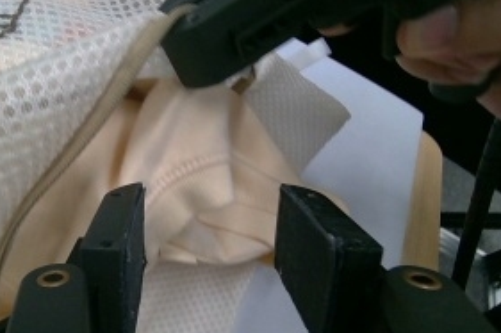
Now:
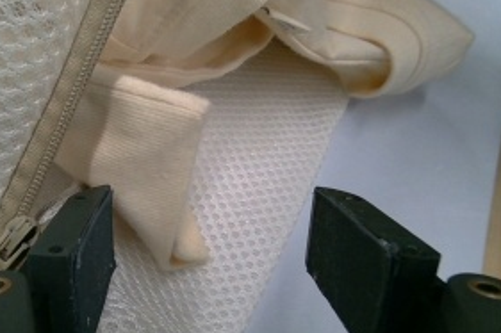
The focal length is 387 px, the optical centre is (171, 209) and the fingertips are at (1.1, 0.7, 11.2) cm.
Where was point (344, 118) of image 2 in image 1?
[254, 281]
